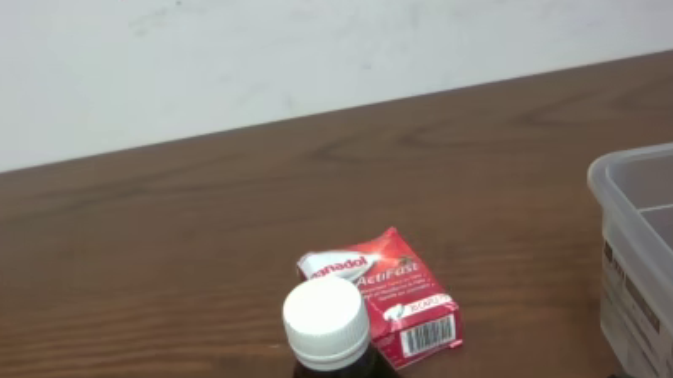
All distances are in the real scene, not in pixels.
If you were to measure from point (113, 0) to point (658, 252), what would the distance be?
532 mm

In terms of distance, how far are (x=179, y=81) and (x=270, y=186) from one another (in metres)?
0.183

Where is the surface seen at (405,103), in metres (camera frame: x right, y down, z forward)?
(0.075, -0.092, 0.605)

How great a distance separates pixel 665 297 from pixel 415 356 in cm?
13.7

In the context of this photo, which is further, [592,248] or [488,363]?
[592,248]

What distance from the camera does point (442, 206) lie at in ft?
1.399

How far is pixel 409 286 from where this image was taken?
1.006ft

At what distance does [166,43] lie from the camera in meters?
0.574

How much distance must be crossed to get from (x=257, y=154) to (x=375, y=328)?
0.315 m

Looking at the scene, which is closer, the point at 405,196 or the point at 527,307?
the point at 527,307

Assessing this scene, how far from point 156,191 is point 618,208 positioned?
0.424 metres

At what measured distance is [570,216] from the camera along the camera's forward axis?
1.275 ft

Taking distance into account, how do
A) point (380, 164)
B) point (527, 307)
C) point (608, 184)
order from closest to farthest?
point (608, 184) < point (527, 307) < point (380, 164)

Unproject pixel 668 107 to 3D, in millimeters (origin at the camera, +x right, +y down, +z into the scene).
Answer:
(292, -72, 491)

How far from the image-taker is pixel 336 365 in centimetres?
19.4

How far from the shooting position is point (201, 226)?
1.524 ft

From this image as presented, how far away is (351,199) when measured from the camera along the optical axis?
0.459m

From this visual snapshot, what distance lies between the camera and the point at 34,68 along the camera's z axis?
1.915 feet

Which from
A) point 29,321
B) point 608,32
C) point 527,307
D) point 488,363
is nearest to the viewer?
point 488,363

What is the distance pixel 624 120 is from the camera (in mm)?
487

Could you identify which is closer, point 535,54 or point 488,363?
point 488,363

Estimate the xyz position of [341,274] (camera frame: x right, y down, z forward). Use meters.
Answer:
(0.003, 0.050, 0.321)

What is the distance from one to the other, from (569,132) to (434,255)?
198mm
